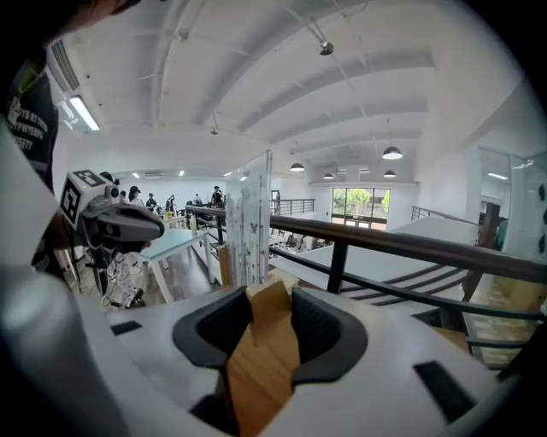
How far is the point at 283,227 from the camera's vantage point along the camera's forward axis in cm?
72.5

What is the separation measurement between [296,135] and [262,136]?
139.0 cm

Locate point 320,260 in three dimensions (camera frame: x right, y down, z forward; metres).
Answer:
(0.867, 0.690, 2.217)

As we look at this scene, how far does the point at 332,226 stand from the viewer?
1.711 ft

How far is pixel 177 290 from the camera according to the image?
140.4 cm

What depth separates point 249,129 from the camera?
4013mm

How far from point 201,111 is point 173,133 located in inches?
53.79

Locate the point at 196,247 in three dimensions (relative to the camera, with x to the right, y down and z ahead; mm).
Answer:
(-1749, 551, 2657)

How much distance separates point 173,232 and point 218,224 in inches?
25.41

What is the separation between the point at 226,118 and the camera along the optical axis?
3.241m

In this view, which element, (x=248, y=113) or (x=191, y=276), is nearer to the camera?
(x=191, y=276)

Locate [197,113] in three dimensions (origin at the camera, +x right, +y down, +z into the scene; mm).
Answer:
(-2106, -3021, 2627)

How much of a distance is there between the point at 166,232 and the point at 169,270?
91.9 cm

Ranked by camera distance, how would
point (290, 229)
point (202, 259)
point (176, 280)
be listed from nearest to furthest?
point (290, 229)
point (176, 280)
point (202, 259)

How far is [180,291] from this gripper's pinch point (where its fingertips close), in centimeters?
199.7

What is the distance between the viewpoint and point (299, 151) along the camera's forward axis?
508.6cm

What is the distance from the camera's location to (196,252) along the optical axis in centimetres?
251.6

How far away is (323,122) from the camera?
10.985 ft

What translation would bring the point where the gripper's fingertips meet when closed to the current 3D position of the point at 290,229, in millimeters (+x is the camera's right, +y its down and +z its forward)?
(98, -19, 583)

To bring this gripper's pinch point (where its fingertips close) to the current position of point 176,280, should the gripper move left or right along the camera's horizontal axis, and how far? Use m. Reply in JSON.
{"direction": "left", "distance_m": 1.484}

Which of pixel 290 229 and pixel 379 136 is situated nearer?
pixel 290 229

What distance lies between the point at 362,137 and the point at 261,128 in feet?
12.154

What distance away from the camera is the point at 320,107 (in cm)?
280.6

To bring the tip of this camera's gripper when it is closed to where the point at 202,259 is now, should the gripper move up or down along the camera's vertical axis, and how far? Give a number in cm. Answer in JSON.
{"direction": "down", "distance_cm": 61.3}

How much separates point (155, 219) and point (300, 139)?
5.526 m

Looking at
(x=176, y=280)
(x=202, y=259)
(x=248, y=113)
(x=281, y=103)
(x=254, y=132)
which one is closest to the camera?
(x=176, y=280)

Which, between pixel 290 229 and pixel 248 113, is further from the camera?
pixel 248 113
